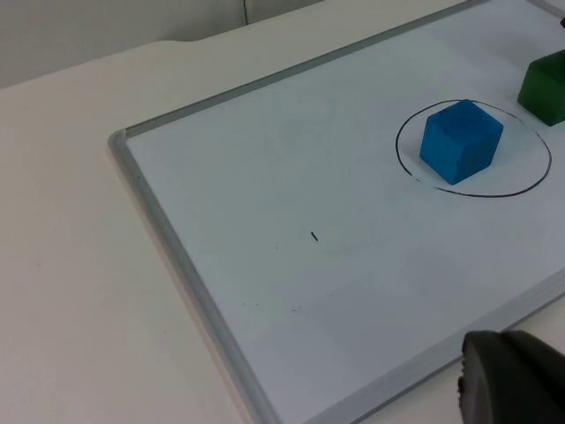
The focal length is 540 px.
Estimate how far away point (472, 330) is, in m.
0.42
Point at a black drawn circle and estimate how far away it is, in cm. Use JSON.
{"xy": [477, 192], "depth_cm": 51.1}
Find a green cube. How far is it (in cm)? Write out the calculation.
Pixel: (547, 83)
Opposite edges: (541, 58), (541, 120)
Apparent size = 120 − 58 = 62 px
Physical size ≈ 6.3 cm
Distance = focal length × physical size ÷ apparent size = 540 × 6.3 ÷ 62 = 54.9 cm
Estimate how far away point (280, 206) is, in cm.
51.4
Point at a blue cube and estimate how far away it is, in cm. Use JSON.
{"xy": [461, 141], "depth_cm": 48.2}
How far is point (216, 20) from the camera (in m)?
0.76
